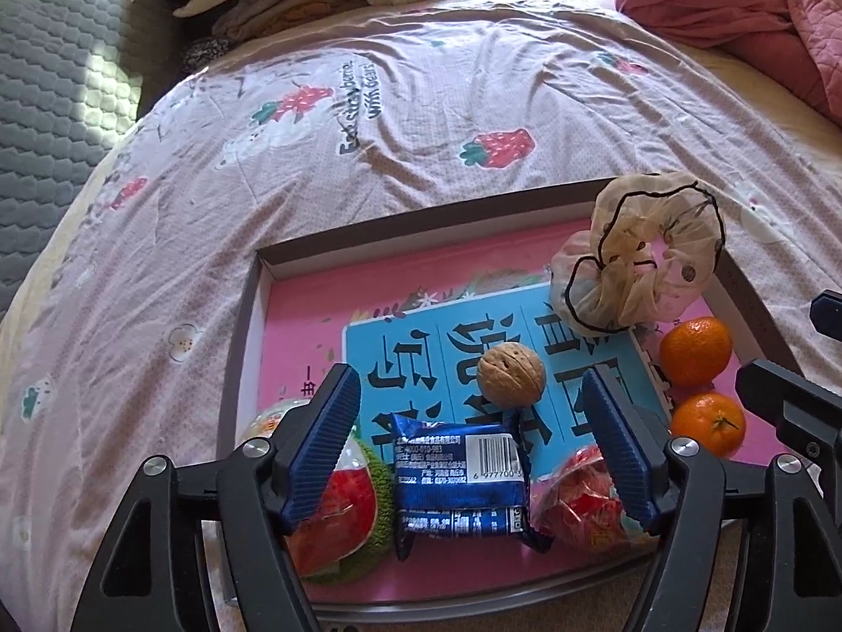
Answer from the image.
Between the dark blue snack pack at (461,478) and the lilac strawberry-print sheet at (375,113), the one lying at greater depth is the lilac strawberry-print sheet.
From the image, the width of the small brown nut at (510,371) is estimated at 3.2 cm.
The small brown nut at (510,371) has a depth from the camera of 17.1 cm.
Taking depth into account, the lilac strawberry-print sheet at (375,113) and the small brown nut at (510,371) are 33.3 cm apart.
